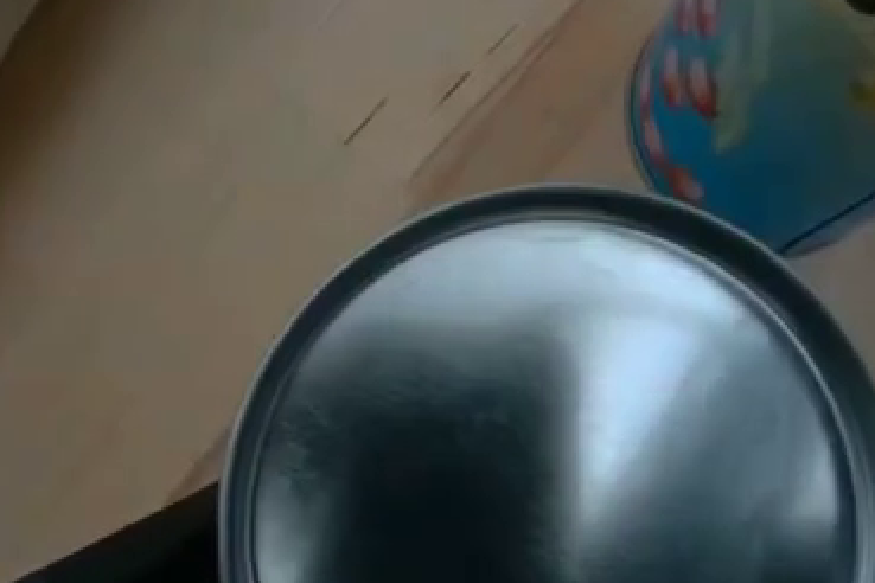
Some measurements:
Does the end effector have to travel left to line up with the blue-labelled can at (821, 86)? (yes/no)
No.
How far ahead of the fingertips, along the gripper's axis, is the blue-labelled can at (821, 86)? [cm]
About 2.9 centimetres, forward only.
